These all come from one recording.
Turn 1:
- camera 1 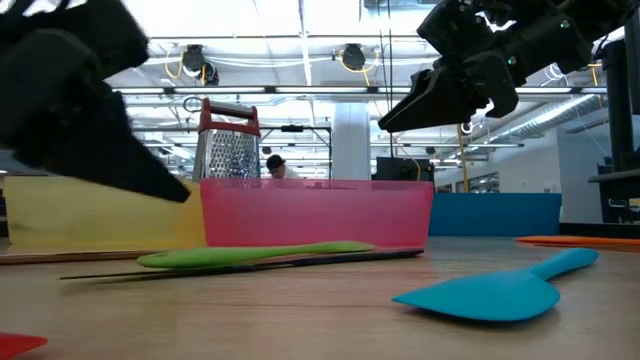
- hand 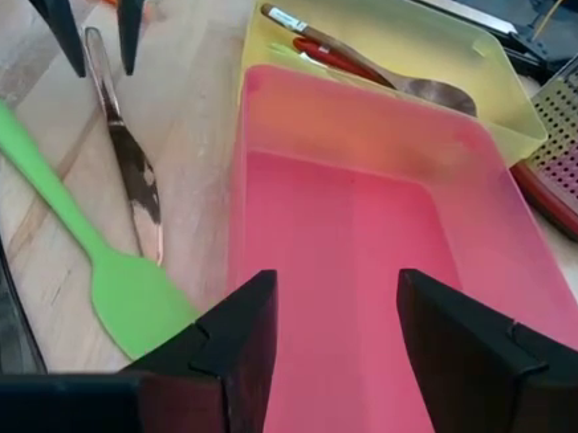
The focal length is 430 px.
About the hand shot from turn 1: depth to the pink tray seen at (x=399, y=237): 32 cm
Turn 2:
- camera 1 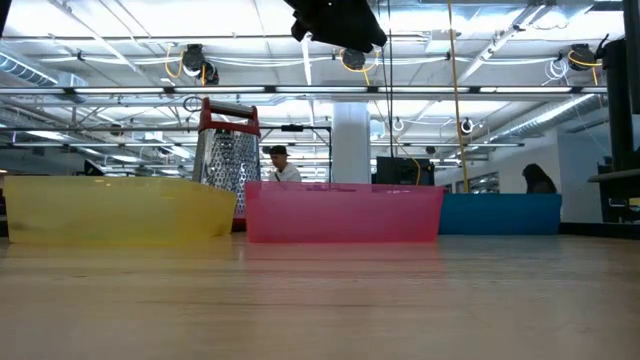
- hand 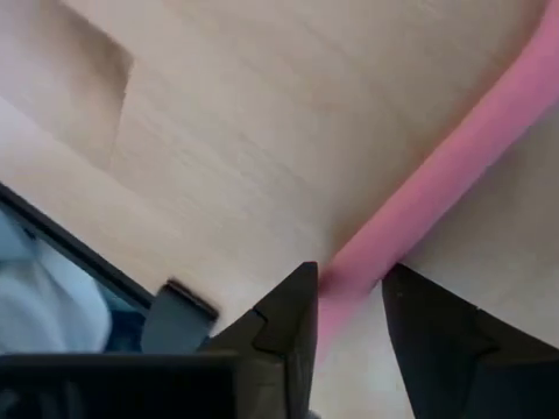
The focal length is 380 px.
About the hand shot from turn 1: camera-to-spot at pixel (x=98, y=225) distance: 25 cm
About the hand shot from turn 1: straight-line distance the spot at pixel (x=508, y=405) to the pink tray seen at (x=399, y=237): 26 cm
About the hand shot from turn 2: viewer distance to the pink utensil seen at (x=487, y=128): 7 cm
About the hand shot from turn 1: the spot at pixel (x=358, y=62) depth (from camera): 42 cm
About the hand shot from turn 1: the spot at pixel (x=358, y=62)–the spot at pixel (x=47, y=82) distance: 27 cm
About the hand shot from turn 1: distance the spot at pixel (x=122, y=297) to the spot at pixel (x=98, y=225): 5 cm
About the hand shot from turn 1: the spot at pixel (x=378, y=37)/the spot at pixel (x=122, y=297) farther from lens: the spot at pixel (x=378, y=37)
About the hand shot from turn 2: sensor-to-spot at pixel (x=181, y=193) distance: 10 cm
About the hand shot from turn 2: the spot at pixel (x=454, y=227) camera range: 8 cm
